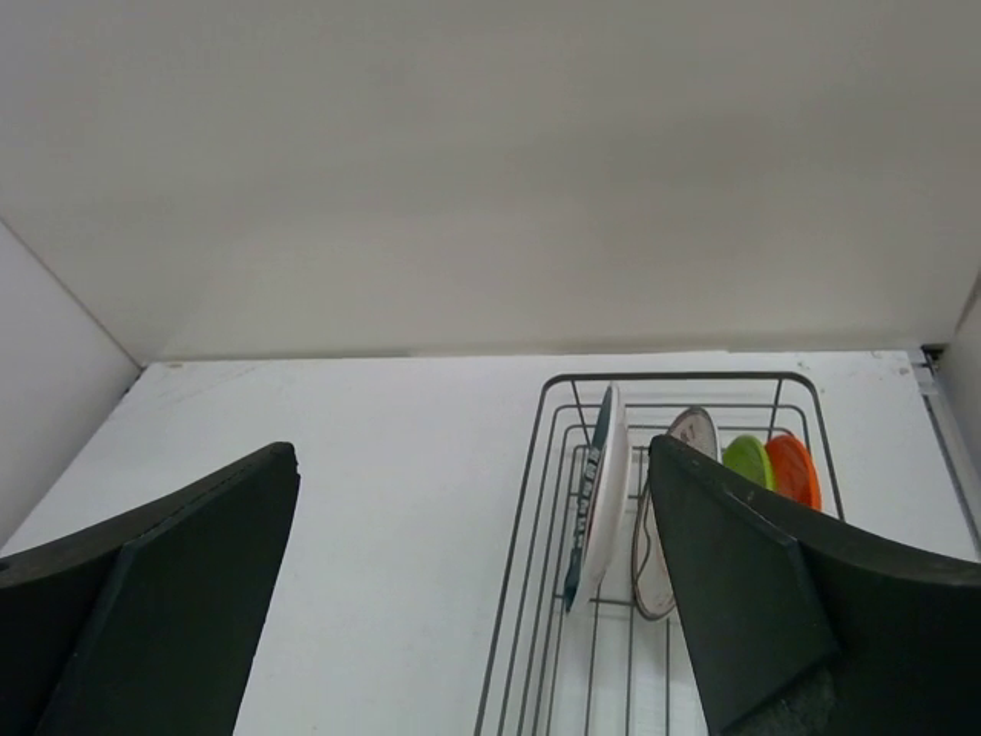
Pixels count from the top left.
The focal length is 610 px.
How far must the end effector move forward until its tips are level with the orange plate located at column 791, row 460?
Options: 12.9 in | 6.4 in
6.4 in

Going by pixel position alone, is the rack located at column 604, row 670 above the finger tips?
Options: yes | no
no

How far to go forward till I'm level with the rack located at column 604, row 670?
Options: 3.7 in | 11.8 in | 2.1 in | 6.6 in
2.1 in

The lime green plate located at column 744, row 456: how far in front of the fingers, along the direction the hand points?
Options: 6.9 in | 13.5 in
6.9 in

